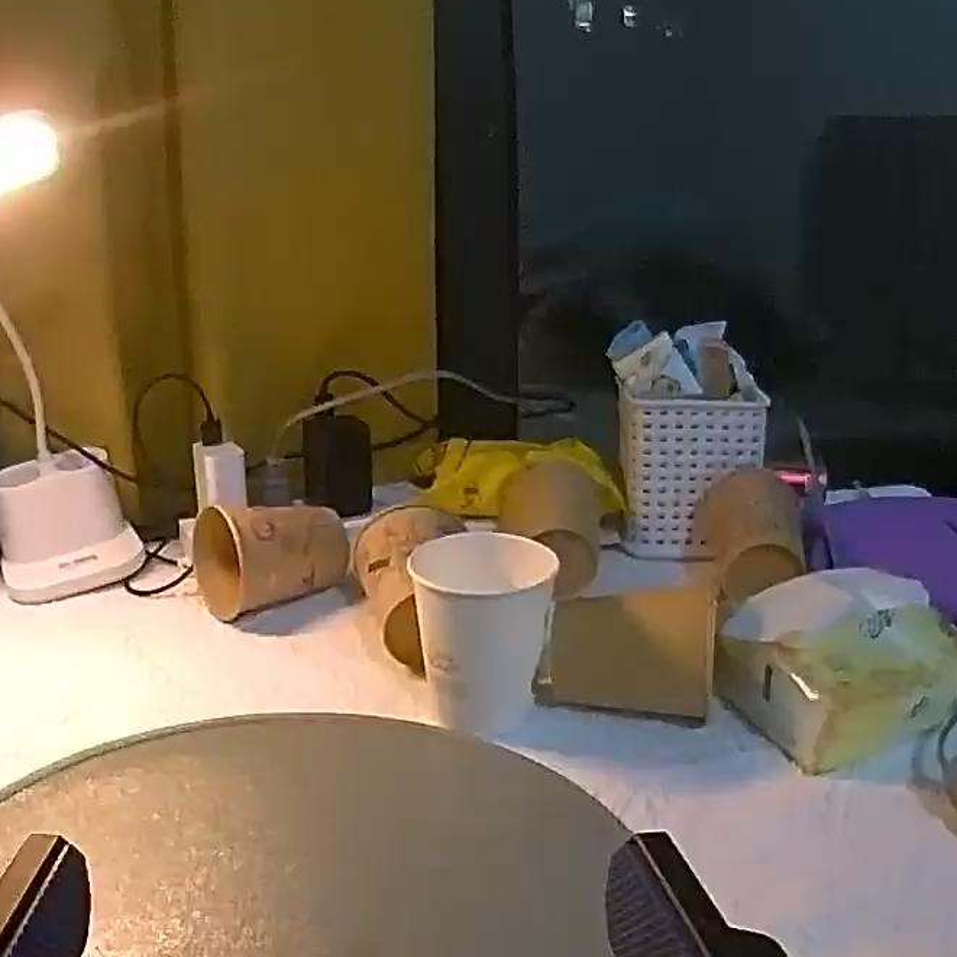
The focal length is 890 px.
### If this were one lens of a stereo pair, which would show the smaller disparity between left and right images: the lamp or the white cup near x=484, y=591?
The lamp

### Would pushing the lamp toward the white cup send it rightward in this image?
Yes

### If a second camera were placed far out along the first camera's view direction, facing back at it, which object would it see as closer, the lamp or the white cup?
The lamp

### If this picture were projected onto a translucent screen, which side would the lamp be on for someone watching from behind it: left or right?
Right

